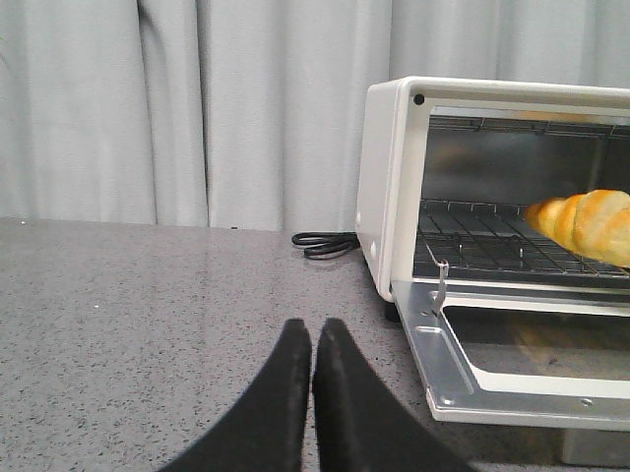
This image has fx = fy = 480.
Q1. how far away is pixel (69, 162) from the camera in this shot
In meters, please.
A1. 0.671m.

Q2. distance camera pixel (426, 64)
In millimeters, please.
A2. 653mm.

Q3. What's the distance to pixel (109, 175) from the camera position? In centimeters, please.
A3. 66.5cm.

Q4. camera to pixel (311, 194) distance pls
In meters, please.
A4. 0.692m.

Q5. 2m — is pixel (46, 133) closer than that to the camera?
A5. Yes.

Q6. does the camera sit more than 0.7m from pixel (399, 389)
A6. No.

